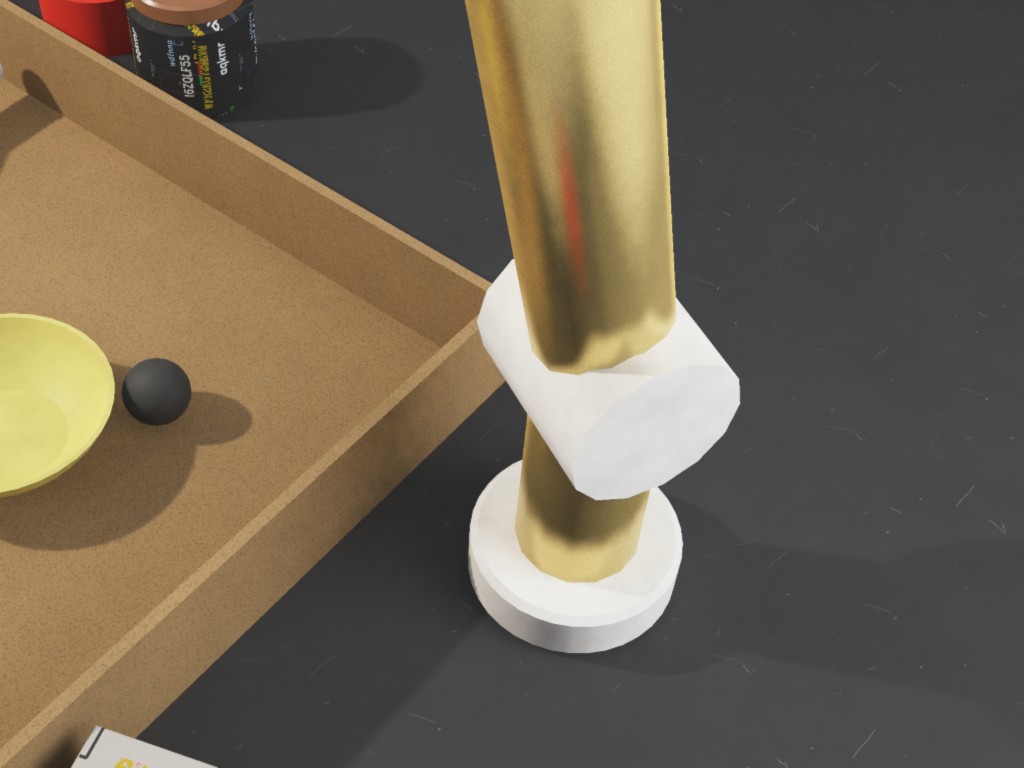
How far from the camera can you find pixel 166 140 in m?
0.97

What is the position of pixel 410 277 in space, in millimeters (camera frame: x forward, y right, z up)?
(893, -62, 65)

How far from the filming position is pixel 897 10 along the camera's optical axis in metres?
1.20

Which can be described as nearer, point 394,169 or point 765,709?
point 765,709

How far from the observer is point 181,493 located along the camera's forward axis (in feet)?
2.73

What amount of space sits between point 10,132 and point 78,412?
276mm

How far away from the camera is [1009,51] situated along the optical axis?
46.10 inches

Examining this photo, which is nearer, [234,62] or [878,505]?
[878,505]

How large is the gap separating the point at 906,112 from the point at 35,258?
0.65 metres

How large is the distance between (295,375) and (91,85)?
10.54 inches

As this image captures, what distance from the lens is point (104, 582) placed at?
792 mm

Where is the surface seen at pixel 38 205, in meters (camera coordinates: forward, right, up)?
(0.979, -0.319, 0.120)

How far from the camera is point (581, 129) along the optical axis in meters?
0.52

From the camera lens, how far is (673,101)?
3.613 ft

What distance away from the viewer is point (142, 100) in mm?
962

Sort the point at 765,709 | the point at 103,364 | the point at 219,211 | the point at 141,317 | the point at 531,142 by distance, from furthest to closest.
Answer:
the point at 219,211
the point at 141,317
the point at 103,364
the point at 765,709
the point at 531,142

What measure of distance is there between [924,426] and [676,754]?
285 millimetres
